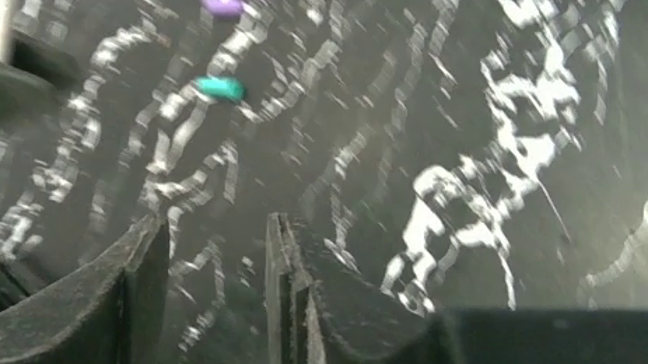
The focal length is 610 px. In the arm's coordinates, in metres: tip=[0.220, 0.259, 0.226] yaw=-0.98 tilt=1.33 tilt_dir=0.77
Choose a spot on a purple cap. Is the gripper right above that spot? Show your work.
Purple cap: at (221, 6)
Spot straight below the gripper: (464, 317)
Offset right in the picture ≈ -0.144 m
Offset up in the picture ≈ 0.241 m
Picture right, in the arm's axes = (cos(yaw), sin(yaw)) = (cos(-0.98), sin(-0.98)) = (0.557, -0.830)
Picture up, in the arm's axes = (-sin(yaw), cos(yaw)) = (0.830, 0.557)
Move = offset right · picture right + offset up · picture up = -0.144 · (0.557, -0.830) + 0.241 · (0.830, 0.557) = (0.120, 0.254) m
Target = tip + move = (0.220, 0.259) + (0.120, 0.254) = (0.340, 0.513) m
Length of the move = √(0.120² + 0.254²) = 0.281 m
Lined up (within 0.02 m)? 0.281 ≥ 0.02, so no
